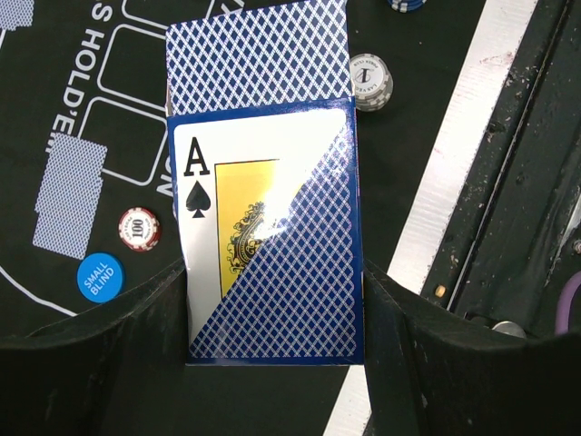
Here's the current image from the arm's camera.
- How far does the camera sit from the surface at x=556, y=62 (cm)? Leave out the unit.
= 31.1
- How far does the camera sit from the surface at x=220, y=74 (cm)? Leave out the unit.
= 12.0
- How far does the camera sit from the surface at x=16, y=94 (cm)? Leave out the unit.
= 38.0
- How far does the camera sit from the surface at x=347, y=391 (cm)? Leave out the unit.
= 33.0
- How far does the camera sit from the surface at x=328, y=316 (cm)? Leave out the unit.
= 11.9
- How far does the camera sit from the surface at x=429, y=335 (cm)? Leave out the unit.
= 6.7
